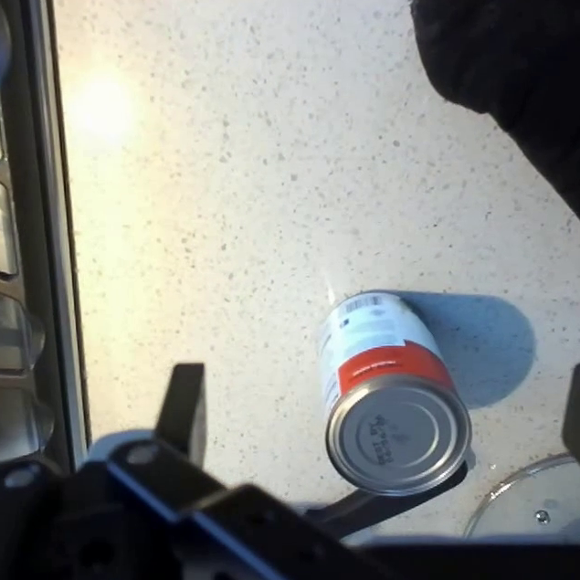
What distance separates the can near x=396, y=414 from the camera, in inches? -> 13.3 inches.
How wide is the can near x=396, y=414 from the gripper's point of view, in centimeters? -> 6.6 centimeters.
